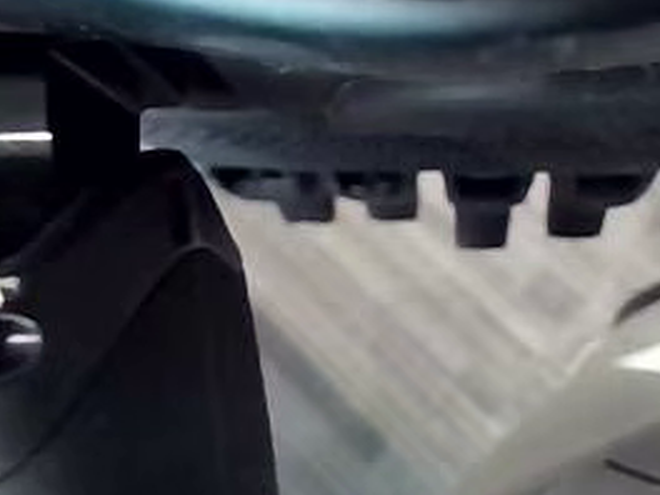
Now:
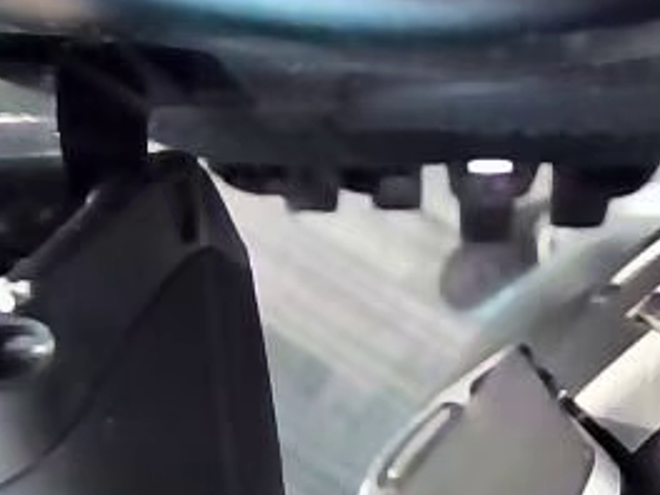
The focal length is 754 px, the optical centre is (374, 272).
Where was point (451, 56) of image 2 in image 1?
on the gripper
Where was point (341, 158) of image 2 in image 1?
on the gripper
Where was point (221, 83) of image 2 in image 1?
on the gripper
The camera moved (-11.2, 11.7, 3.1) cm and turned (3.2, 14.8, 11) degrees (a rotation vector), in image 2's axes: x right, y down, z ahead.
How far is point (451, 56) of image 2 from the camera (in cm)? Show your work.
In image 1: it moves with the camera, so can't triangulate
Depth by eye: about 5.8 cm
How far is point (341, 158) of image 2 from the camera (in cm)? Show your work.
In image 1: it moves with the camera, so can't triangulate
Depth by eye: about 8.4 cm
